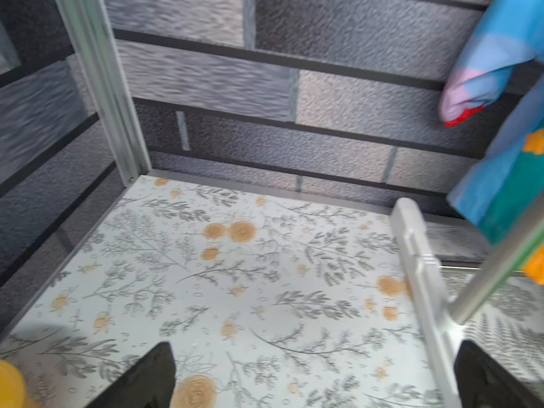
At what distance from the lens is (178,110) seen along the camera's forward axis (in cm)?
48.3

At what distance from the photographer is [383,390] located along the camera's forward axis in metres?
0.30

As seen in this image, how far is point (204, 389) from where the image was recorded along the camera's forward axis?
1.008 ft

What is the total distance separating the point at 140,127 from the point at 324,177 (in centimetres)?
32.4

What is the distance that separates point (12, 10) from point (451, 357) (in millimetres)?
572

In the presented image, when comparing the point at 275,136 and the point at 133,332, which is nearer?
the point at 133,332

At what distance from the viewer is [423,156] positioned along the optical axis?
0.44 metres

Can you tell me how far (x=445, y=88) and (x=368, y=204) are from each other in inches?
8.68

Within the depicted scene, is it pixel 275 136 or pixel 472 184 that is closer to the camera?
pixel 472 184

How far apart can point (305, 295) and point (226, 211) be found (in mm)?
182

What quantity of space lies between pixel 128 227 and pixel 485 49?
1.672ft

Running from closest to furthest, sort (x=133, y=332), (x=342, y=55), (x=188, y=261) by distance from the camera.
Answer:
(x=133, y=332), (x=342, y=55), (x=188, y=261)

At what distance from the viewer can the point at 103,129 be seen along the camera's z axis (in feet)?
1.62

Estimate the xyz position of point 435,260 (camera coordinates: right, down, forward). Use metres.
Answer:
(0.218, 0.071, 0.358)

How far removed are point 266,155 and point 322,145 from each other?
100 millimetres

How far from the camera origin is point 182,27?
39.6 cm

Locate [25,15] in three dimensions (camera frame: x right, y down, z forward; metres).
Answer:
(-0.265, -0.193, 0.345)

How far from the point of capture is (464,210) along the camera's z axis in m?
0.34

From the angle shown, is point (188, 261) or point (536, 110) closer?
point (536, 110)

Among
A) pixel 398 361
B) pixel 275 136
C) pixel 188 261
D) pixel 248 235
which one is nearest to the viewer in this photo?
pixel 398 361

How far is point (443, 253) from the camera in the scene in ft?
1.38

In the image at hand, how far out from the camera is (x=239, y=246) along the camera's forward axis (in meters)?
0.43

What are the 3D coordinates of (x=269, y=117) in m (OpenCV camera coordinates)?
(-0.002, -0.129, 0.455)
